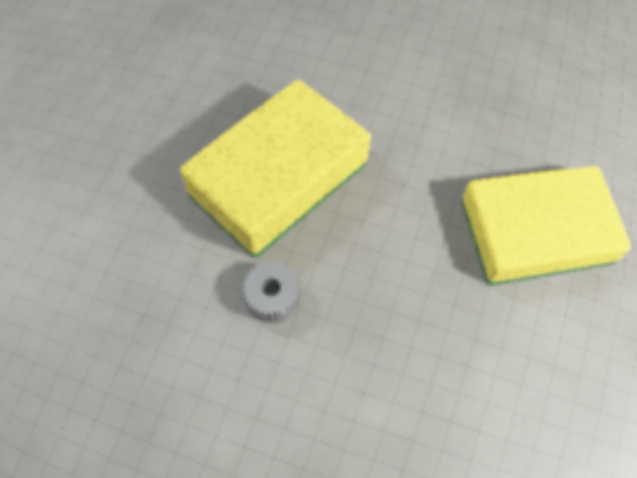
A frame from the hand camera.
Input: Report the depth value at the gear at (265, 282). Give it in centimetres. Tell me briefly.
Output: The gear at (265, 282) lies at roughly 39.1 centimetres from the camera.
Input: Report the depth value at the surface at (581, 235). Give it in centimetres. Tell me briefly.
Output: The surface at (581, 235) lies at roughly 39.5 centimetres from the camera.
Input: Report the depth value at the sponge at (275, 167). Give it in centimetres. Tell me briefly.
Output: The sponge at (275, 167) lies at roughly 40.3 centimetres from the camera.
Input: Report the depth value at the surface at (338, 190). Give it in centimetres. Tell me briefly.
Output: The surface at (338, 190) lies at roughly 43.6 centimetres from the camera.
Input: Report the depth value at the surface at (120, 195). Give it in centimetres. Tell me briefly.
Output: The surface at (120, 195) lies at roughly 43.3 centimetres from the camera.
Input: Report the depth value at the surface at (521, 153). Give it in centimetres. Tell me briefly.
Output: The surface at (521, 153) lies at roughly 45.4 centimetres from the camera.
